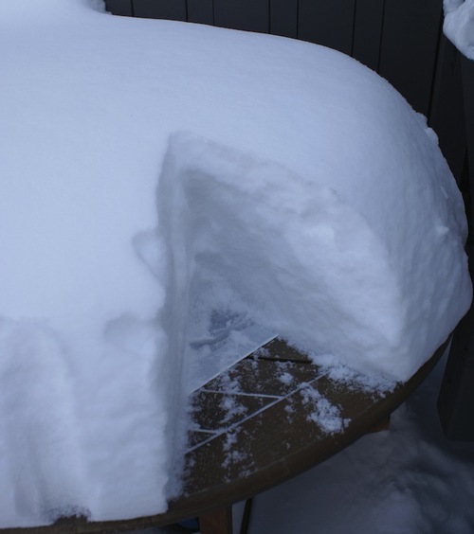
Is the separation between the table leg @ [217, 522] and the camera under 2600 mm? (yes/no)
yes

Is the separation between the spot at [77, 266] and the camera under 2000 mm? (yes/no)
yes

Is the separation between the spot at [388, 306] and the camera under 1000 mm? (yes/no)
no

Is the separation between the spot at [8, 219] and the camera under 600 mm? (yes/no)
no

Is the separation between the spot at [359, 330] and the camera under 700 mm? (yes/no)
no

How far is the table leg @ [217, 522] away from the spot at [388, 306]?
518 mm

